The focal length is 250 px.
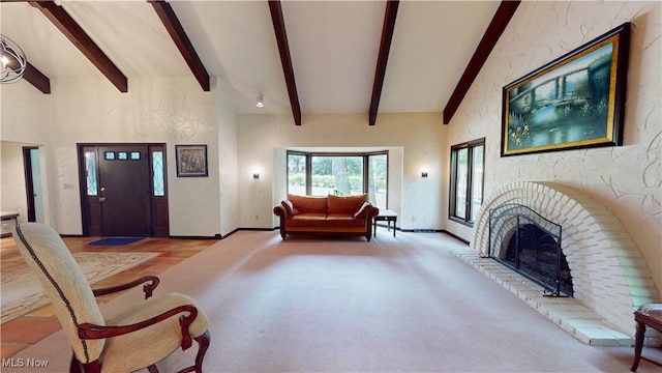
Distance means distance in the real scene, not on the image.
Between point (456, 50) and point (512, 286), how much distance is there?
12.6 ft

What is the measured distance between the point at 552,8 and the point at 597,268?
10.0 feet

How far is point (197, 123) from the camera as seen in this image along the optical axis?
17.2 ft

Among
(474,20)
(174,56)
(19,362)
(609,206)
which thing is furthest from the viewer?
(174,56)

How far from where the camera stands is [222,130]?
5453 millimetres

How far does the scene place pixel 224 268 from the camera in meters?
3.73

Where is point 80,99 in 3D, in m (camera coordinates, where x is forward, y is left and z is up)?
(5.28, 5.29, 1.82)

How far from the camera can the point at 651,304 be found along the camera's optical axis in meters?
1.96

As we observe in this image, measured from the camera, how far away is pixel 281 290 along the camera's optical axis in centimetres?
302

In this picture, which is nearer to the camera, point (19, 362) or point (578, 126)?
point (19, 362)

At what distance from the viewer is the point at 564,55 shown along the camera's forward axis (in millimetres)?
2904

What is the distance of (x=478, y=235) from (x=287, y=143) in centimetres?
448

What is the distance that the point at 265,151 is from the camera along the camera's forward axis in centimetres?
622

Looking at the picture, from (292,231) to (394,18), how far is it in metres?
4.22

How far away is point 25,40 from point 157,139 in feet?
8.42

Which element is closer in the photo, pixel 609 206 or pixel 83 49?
pixel 609 206

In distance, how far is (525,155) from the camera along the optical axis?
3.55m

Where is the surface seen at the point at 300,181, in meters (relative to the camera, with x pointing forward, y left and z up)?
(7.18, 0.87, 0.13)

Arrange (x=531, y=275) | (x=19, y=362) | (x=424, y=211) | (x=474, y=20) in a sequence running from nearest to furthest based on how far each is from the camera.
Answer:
(x=19, y=362) < (x=531, y=275) < (x=474, y=20) < (x=424, y=211)

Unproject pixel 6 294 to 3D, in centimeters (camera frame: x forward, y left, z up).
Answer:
(294, 381, -127)

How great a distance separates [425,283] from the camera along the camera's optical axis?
3240 millimetres

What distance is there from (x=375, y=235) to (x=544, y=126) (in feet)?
11.9

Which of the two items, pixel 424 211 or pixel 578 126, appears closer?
pixel 578 126
